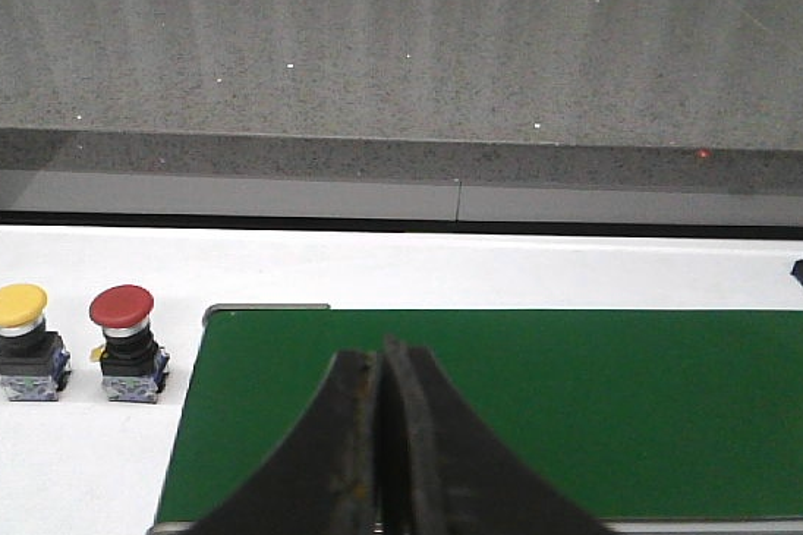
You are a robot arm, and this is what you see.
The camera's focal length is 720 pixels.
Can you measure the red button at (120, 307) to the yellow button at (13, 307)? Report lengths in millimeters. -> 65 millimetres
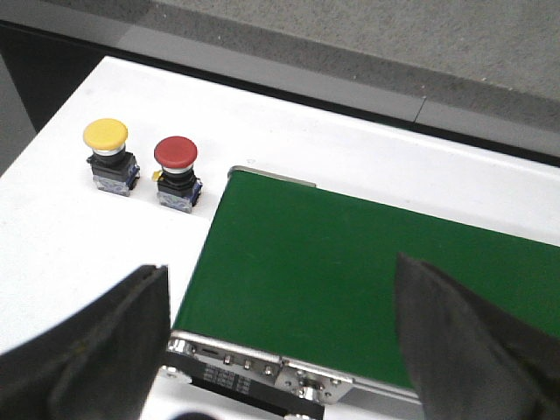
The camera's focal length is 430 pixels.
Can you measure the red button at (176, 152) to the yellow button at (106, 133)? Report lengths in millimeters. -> 66 millimetres
